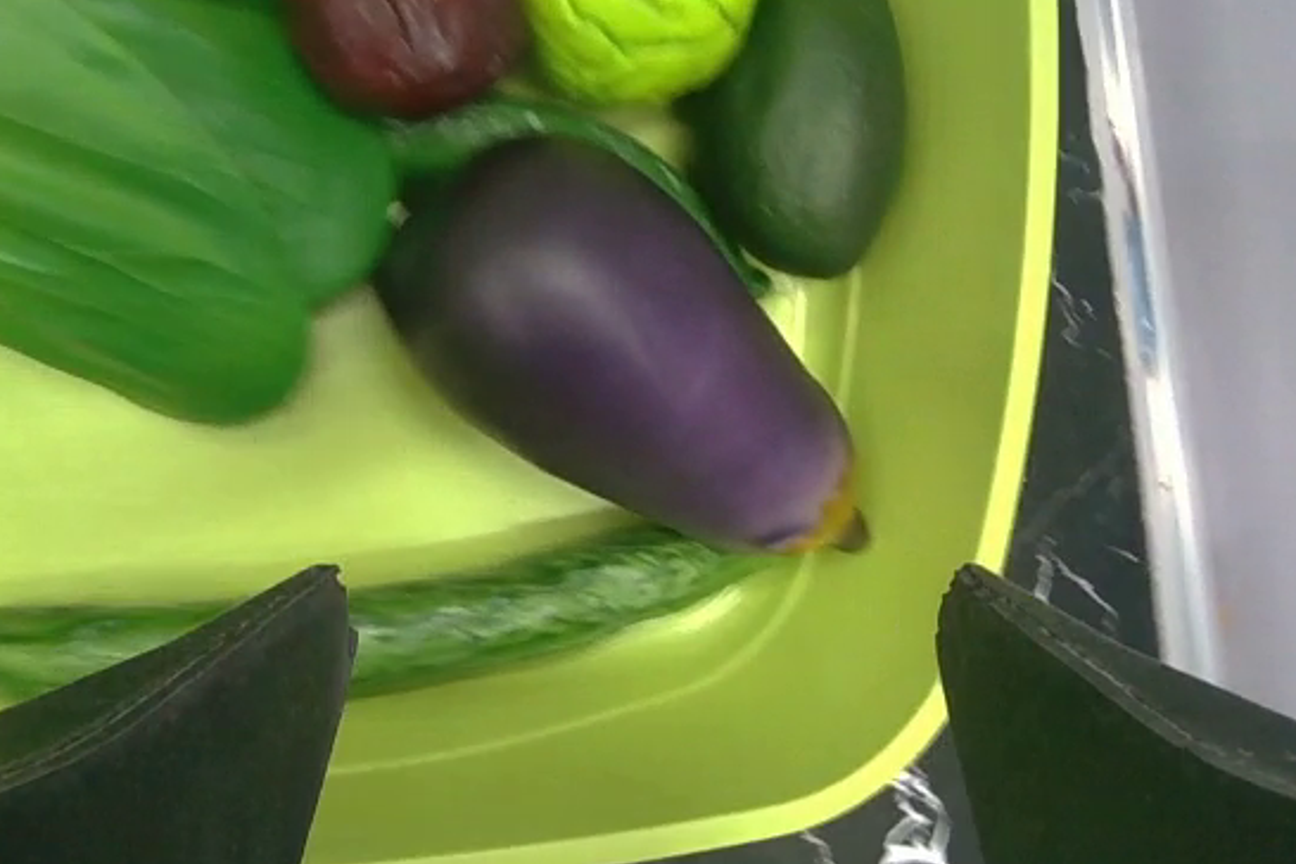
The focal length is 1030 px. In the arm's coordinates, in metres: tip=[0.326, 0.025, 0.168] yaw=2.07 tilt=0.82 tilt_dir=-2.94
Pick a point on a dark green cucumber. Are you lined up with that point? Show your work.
Dark green cucumber: pixel (447, 627)
Where the gripper would land if it went straight down: (478, 469)
Error right in the picture ≈ -0.013 m
Error up in the picture ≈ -0.038 m
Picture right, in the arm's axes = (cos(yaw), sin(yaw)) = (cos(2.07), sin(2.07)) = (-0.479, 0.878)
Picture up, in the arm's axes = (-sin(yaw), cos(yaw)) = (-0.878, -0.479)
Move = error right · picture right + error up · picture up = -0.013 · (-0.479, 0.878) + (-0.038) · (-0.878, -0.479) = (0.040, 0.007) m
Goal = tip + move = (0.326, 0.025) + (0.040, 0.007) = (0.366, 0.032) m
Distance to move = √(0.040² + 0.007²) = 0.041 m
Lined up (within 0.02 m)? 0.041 ≥ 0.02, so no
